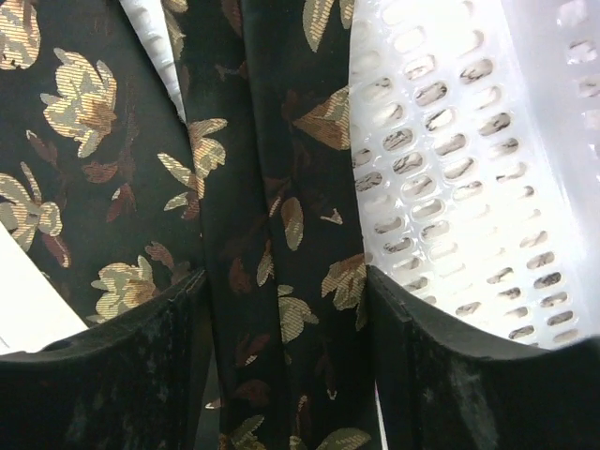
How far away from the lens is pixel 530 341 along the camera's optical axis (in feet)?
0.494

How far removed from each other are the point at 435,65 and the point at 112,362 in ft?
0.403

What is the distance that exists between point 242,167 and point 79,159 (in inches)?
2.30

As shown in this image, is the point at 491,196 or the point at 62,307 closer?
the point at 491,196

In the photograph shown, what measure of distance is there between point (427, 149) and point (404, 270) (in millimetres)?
47

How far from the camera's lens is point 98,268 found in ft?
0.441

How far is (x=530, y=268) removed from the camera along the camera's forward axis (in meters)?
0.140

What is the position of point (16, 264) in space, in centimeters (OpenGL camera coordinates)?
(-11.4, -1.5, -14.5)

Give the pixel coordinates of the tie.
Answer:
[271,141]

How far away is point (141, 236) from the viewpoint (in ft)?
0.432

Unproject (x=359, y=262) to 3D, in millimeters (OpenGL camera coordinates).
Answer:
(19, -12, -127)

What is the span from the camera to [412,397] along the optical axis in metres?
0.083

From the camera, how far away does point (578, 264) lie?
13.7 centimetres

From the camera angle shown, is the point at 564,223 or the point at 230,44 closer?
the point at 230,44

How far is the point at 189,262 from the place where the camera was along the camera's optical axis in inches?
5.22

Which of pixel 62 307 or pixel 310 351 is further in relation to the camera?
pixel 62 307

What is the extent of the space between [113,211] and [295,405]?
3.66 inches

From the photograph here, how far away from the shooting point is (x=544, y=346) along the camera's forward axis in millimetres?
151
